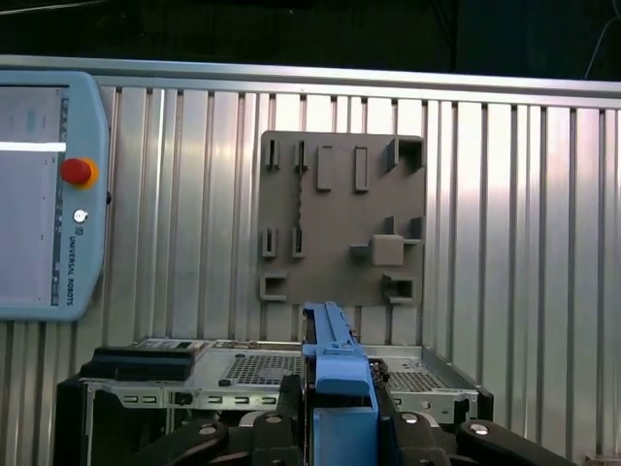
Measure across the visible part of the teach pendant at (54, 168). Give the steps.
Real size ≈ 29.1 cm
Endpoints: (54, 72), (54, 320)
Apparent size = 320 − 72 = 248 px
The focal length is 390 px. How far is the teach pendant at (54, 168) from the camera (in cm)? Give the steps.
Distance = focal length × real size ÷ apparent size = 390 × 29.1 ÷ 248 = 45.8 cm
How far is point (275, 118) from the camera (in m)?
0.49
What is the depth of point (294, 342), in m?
0.47
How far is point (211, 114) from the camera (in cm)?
49.4
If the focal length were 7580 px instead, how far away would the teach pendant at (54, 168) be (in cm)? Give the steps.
Distance = focal length × real size ÷ apparent size = 7580 × 29.1 ÷ 248 = 889.4 cm
